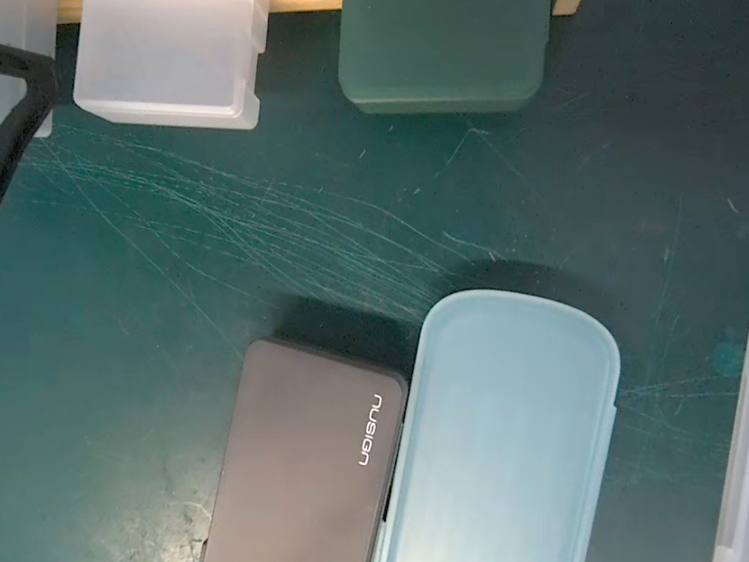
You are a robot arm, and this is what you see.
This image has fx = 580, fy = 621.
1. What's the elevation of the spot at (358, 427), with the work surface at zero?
22 millimetres
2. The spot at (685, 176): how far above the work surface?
0 millimetres
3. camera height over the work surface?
251 millimetres
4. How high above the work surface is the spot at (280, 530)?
21 millimetres
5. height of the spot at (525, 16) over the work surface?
45 millimetres
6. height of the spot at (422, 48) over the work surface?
45 millimetres
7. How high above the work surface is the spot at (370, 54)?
46 millimetres
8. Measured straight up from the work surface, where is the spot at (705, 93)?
0 millimetres
